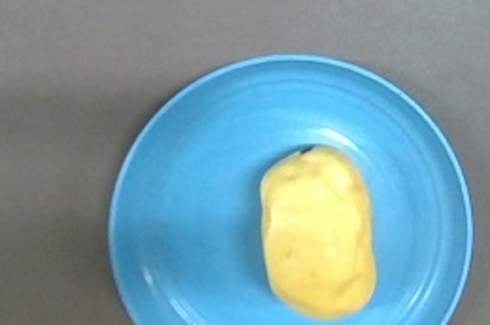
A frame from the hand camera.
Any idea how wide the potato is (cm)? Tell me briefly.
I'd say 5.7 cm.

Whats the length of the potato
In cm, please. Tell me briefly.
It comes to about 8.8 cm.

Tell me how far into the scene the potato sits, measured from the camera. In cm, please. Tell me briefly.
That's 36.8 cm.

